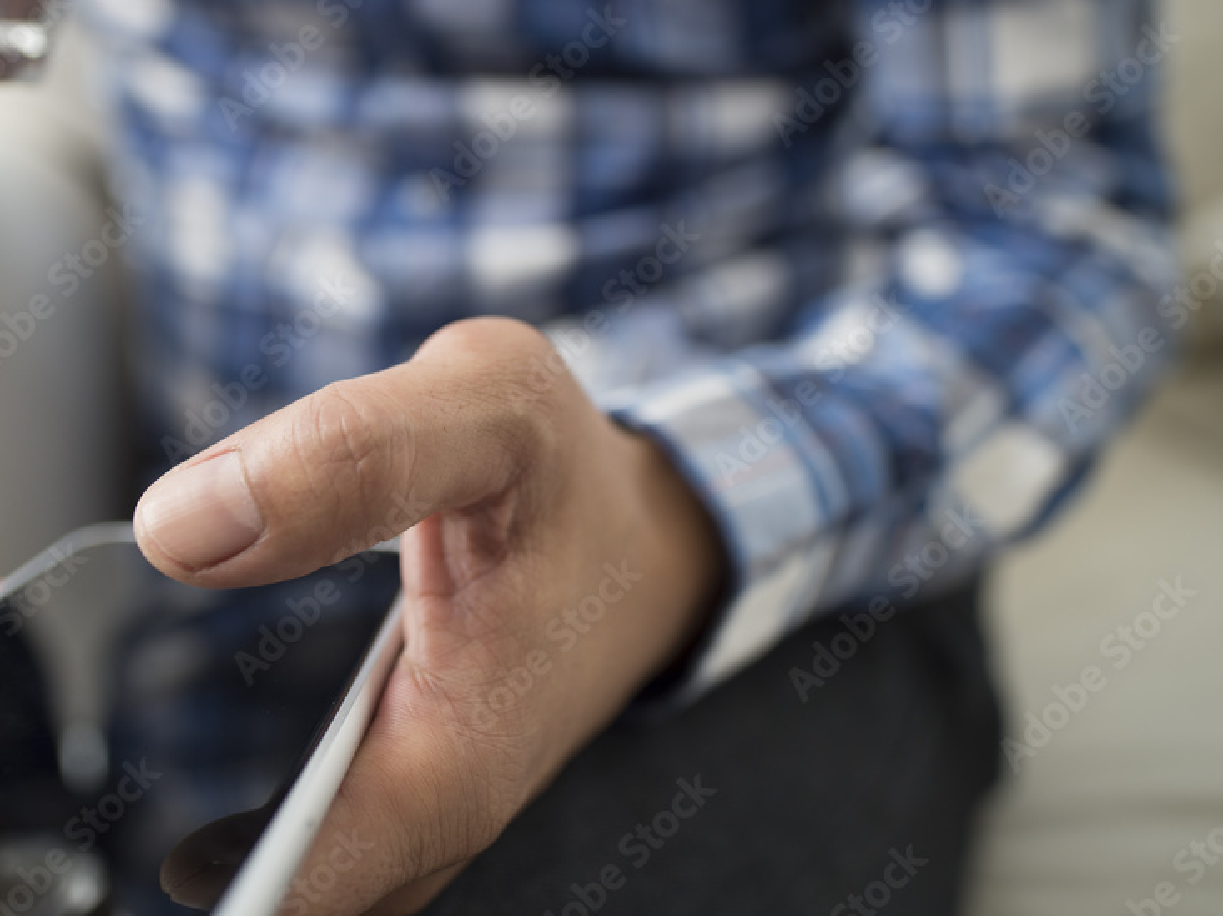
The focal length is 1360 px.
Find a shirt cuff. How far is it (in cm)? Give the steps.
Location: (743, 508)
Endpoints: (723, 361), (763, 651)
Size in pixels = √((763 − 723)² + (651 − 361)²) = 293 px
Physical size ≈ 8.0 cm
Depth = focal length × physical size / size in pixels = 1360 × 8.0 / 293 = 37.1 cm
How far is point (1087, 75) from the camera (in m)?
0.48
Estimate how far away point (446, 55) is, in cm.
50.7
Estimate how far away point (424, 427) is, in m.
0.25
